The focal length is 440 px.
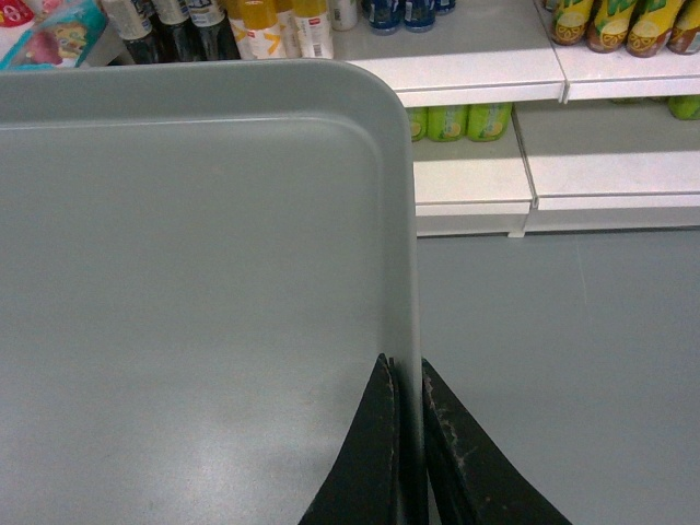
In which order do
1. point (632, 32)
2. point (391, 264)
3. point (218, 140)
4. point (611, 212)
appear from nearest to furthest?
point (391, 264), point (218, 140), point (632, 32), point (611, 212)

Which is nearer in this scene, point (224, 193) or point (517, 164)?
point (224, 193)

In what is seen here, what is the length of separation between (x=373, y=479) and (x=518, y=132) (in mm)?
1176

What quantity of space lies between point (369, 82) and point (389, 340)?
75mm

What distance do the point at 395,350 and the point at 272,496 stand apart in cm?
4.1

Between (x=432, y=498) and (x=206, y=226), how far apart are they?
93 millimetres

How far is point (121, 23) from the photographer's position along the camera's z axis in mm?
806

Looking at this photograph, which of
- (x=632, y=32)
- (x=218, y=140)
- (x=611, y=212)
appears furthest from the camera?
(x=611, y=212)

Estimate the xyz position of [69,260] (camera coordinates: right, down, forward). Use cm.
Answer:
(-8.4, -0.3, 12.8)

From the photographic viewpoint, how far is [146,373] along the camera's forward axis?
0.104 metres

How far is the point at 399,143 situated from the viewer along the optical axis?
125 mm

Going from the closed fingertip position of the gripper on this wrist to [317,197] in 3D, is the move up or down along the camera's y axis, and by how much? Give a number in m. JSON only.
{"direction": "up", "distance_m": 0.045}

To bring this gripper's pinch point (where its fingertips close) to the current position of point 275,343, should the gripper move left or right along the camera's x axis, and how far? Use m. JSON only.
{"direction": "left", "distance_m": 0.029}

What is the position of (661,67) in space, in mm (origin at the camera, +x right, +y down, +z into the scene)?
(567, -378, 807)

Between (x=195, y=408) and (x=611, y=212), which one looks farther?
(x=611, y=212)

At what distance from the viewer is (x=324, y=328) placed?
0.110 m

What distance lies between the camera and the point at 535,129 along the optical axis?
1097 millimetres

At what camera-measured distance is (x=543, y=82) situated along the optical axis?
2.672ft

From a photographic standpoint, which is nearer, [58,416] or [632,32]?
[58,416]

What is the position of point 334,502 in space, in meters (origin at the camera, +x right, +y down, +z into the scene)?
(-0.003, 0.032, 0.060)

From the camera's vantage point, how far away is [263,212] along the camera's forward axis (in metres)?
0.129

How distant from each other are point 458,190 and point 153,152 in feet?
3.059

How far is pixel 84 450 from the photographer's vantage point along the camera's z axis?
0.334 ft

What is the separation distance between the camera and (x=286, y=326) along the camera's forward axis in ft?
0.362

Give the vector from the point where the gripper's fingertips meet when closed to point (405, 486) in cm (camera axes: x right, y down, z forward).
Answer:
(0.1, 2.0, -1.6)

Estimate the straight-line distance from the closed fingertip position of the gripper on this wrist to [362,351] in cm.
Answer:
1.2

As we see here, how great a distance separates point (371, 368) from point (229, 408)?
34 mm
